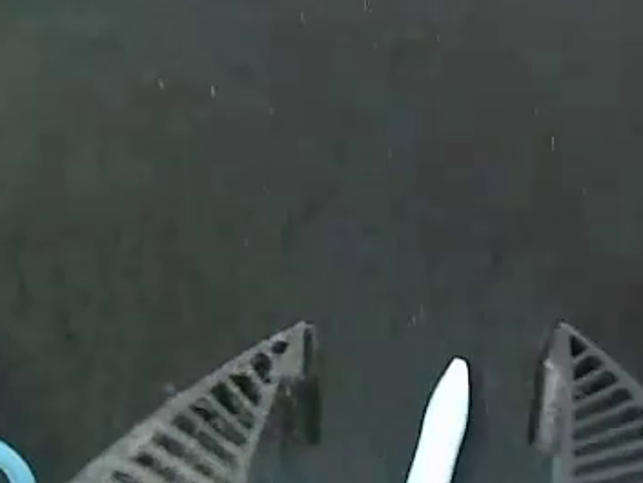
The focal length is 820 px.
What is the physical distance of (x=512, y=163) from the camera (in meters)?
0.260

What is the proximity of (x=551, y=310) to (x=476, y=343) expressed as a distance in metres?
0.024

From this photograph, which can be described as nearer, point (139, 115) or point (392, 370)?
point (392, 370)

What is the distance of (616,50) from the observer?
0.878 feet

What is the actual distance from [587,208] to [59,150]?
7.19 inches

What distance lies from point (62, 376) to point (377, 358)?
0.099 m

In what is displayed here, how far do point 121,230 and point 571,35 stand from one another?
165 millimetres

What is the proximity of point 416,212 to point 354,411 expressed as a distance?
2.55 inches

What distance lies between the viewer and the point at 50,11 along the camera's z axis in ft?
1.061

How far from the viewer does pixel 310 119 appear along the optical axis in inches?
11.12

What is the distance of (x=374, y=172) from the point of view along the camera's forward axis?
270 millimetres

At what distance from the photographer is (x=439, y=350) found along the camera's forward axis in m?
0.242

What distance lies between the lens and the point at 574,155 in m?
0.257

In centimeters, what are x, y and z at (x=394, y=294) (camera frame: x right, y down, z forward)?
(2.2, 1.6, 25.2)

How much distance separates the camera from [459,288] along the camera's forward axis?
248 mm

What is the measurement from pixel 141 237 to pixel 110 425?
61 millimetres

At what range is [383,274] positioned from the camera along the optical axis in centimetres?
25.5

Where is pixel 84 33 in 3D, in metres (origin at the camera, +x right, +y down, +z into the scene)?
(-0.089, -0.078, 0.316)

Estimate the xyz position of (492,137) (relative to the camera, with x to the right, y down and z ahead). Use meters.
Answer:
(0.056, -0.034, 0.265)

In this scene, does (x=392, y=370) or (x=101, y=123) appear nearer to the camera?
(x=392, y=370)
